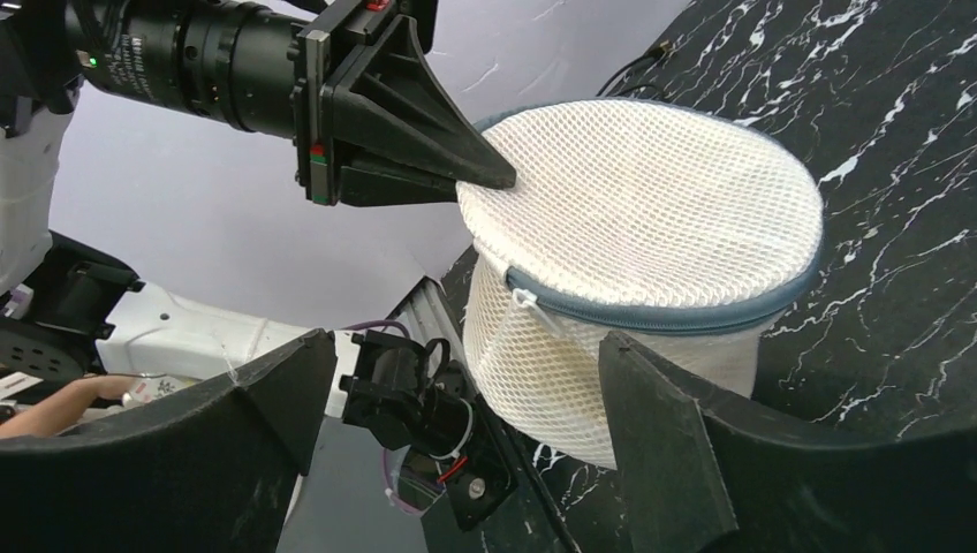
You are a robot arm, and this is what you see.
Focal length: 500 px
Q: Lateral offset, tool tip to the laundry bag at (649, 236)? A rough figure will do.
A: Approximately 7cm right.
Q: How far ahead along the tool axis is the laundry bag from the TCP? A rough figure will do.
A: Approx. 6cm.
